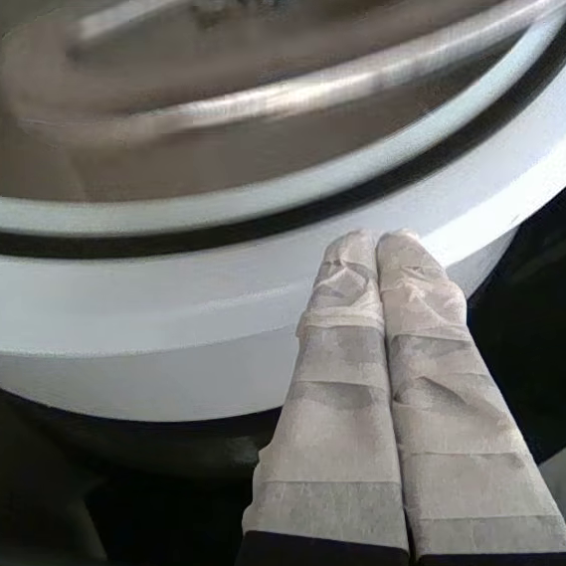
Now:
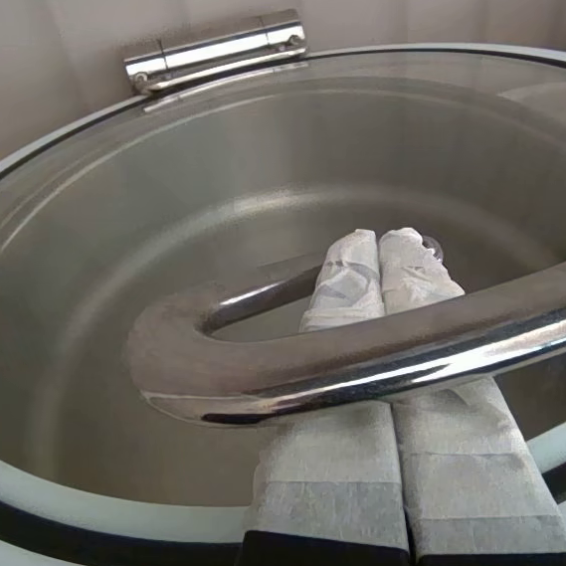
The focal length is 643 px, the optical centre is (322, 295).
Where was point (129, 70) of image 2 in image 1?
out of view
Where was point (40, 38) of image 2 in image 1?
out of view
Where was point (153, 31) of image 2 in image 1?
out of view
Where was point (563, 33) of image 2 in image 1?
out of view
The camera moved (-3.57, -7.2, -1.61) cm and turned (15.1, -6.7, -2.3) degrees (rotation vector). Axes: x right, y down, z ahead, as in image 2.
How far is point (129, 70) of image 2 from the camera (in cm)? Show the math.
In image 1: out of view, so can't triangulate
Estimated depth ≈ 41.1 cm
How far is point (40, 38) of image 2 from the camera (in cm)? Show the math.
In image 1: out of view, so can't triangulate
Estimated depth ≈ 37.9 cm
